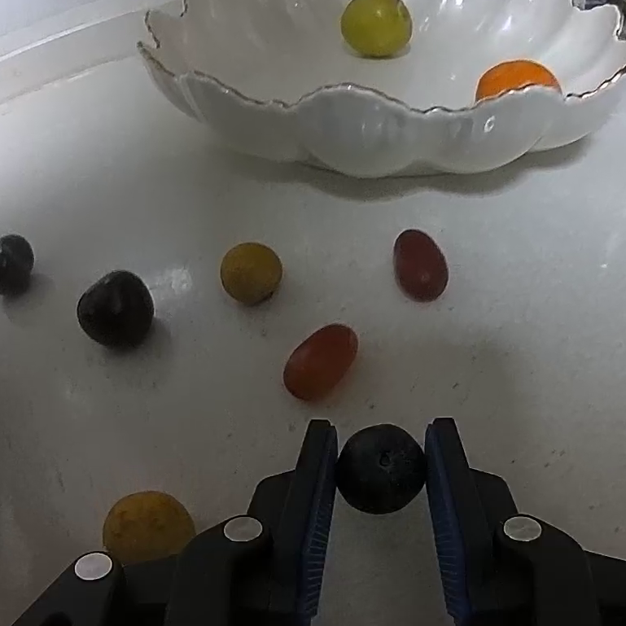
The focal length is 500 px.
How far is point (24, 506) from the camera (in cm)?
12.6
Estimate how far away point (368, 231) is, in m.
0.212
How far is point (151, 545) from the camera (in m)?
0.106
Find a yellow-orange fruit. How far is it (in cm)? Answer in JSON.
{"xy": [150, 525], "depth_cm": 10.9}
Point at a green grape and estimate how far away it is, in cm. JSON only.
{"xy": [375, 22], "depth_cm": 29.1}
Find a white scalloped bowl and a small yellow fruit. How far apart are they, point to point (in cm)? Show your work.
White scalloped bowl: pixel (398, 130), depth ≈ 16.9 cm
Small yellow fruit: pixel (251, 273), depth ≈ 17.4 cm
Gap across the image ≈ 7.2 cm
Depth gap = 17.4 - 16.9 = 0.5 cm
Straight-line distance = sqrt(gap across the image^2 + depth gap^2) = sqrt(7.2^2 + 0.5^2) = 7.2 cm
